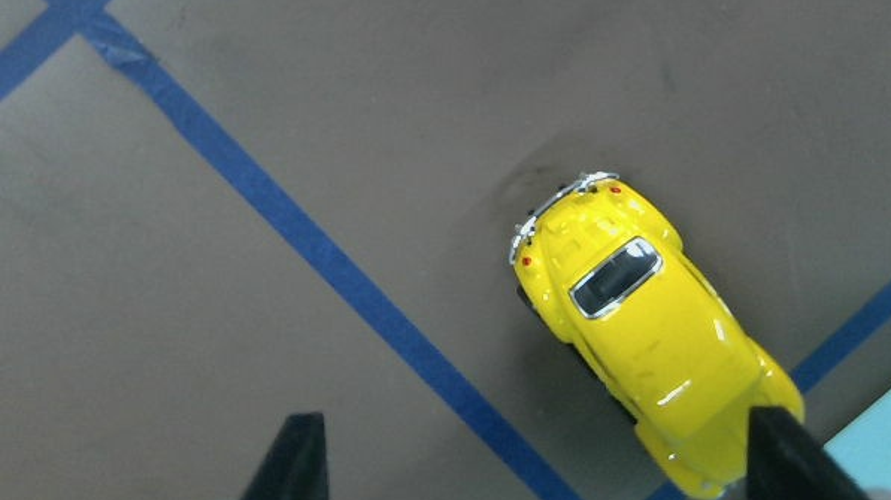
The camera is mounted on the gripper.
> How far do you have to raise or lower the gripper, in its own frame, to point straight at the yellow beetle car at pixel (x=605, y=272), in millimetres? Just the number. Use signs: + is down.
-29
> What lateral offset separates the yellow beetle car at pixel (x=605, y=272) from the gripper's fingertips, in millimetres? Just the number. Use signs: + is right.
22
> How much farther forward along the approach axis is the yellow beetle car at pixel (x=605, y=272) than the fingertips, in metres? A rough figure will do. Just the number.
0.03
